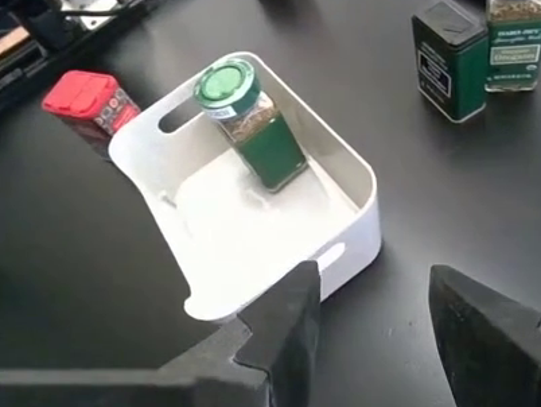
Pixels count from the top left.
**Question:** With an aperture of 0.02 m, is the gripper too narrow for the green-lidded jar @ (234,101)? Yes or no?
**Answer:** Yes.

**Question:** Determine whether the green-lidded jar is down or up from the white tray @ (242,232) in the image.
**Answer:** Up.

